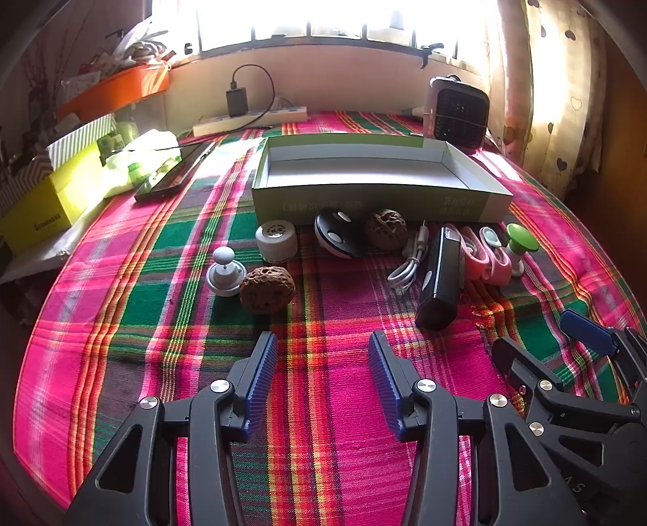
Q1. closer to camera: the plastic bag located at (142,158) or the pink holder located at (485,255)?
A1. The pink holder.

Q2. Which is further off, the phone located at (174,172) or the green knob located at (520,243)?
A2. The phone.

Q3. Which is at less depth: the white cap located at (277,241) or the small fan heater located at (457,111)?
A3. The white cap.

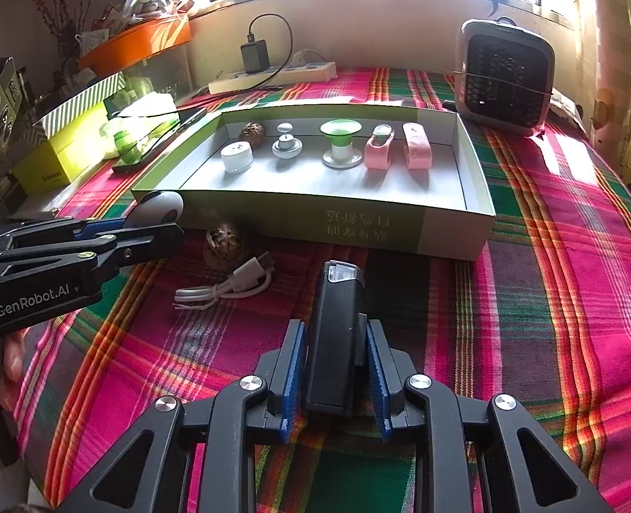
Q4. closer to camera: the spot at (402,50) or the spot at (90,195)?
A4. The spot at (90,195).

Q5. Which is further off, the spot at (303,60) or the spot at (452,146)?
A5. The spot at (303,60).

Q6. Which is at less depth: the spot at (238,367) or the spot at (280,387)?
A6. The spot at (280,387).

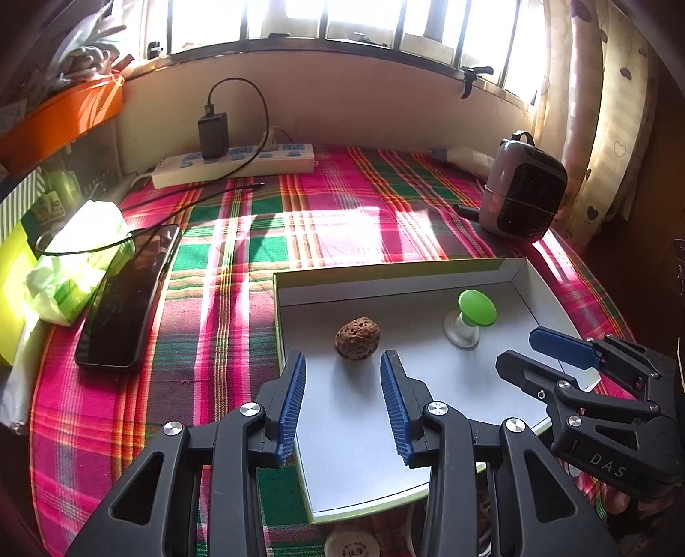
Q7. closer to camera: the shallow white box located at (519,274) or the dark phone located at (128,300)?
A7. The dark phone.

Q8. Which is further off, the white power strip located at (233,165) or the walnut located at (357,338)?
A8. The white power strip.

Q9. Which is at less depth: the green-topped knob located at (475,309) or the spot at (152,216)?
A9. The green-topped knob located at (475,309).

